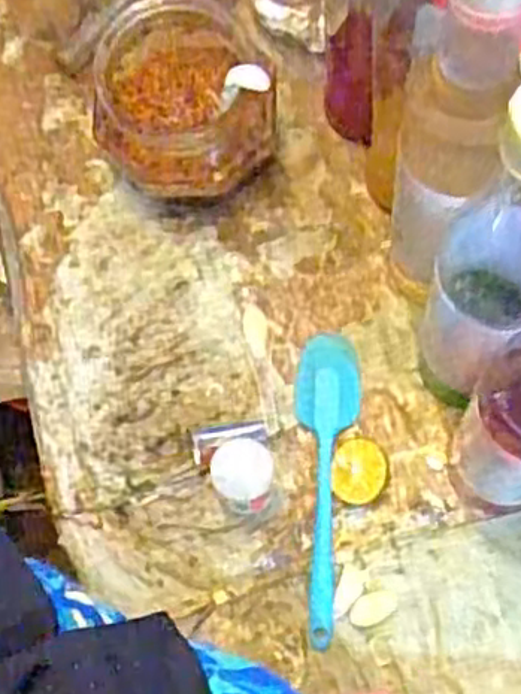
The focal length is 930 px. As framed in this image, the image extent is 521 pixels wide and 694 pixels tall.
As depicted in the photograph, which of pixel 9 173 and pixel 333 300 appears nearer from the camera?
pixel 333 300

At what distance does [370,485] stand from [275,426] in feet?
0.231

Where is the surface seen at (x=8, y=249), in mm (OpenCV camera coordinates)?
(-166, -62, 649)

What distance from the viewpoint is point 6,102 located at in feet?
2.247

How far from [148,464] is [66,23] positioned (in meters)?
0.302

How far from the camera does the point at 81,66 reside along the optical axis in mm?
664

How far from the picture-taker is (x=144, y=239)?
635mm

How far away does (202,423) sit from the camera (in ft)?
1.923

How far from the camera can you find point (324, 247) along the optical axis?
0.621m

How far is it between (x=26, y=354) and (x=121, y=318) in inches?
2.60

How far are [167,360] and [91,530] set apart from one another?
0.118 meters

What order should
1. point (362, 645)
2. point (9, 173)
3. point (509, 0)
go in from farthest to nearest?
point (9, 173) > point (362, 645) > point (509, 0)

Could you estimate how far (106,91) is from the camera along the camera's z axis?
61.8 cm

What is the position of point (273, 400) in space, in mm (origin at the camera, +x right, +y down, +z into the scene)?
(9, 35, 591)

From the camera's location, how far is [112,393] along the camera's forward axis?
60.2 centimetres

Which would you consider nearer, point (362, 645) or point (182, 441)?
point (362, 645)

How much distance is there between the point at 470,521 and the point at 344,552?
0.263 feet

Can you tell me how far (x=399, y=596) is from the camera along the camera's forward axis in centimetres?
53.4

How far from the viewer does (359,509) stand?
561 mm

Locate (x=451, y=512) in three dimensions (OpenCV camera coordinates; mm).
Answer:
(117, 101, 556)

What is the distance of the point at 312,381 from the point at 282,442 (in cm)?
4.3

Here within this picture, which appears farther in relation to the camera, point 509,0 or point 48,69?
point 48,69

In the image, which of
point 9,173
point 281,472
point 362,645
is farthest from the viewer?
point 9,173
